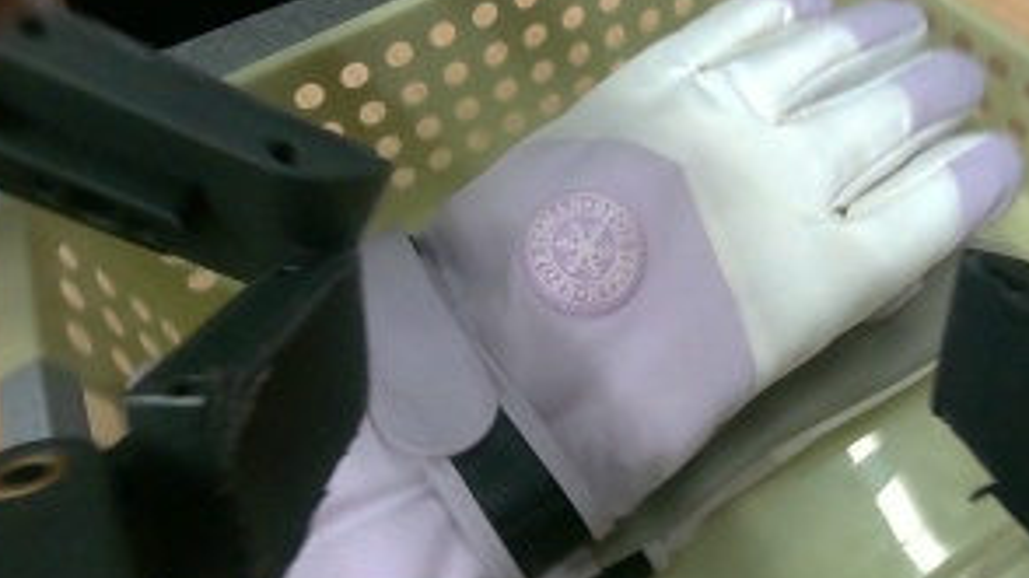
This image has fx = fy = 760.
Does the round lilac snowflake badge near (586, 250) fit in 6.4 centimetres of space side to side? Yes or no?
Yes

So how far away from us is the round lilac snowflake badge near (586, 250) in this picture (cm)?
Roughly 17.9 centimetres

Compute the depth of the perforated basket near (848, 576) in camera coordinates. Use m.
Roughly 0.196 metres

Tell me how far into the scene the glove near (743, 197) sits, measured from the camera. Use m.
Roughly 0.185 metres

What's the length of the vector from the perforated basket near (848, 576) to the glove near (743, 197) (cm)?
Roughly 10.2 centimetres

